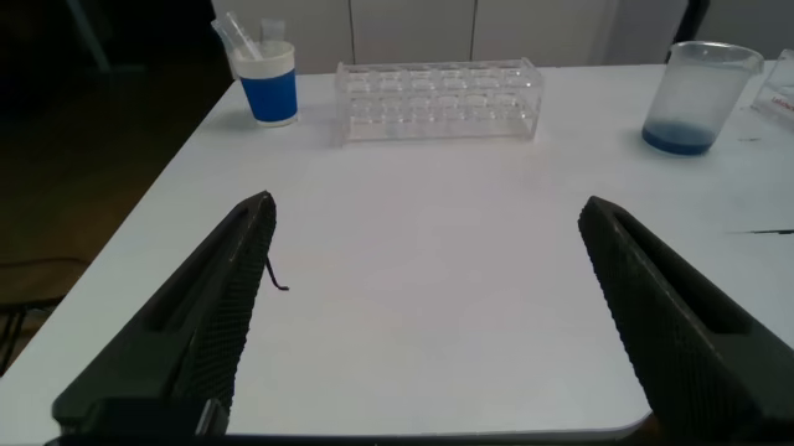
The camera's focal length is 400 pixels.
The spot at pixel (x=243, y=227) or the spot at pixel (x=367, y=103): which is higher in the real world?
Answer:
spot at pixel (x=243, y=227)
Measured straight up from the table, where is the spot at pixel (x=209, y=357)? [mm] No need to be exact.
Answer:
177
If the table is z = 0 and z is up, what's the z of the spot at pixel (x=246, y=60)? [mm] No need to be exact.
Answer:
87
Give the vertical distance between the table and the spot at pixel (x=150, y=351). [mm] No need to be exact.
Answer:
185
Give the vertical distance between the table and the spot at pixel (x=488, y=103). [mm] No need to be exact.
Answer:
41
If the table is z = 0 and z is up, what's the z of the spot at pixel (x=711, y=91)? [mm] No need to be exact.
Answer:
75
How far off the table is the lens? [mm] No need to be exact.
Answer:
246
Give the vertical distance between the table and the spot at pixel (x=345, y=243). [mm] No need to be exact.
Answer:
0
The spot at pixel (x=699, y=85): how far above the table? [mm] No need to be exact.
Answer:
80
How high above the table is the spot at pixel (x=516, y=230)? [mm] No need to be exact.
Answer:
0
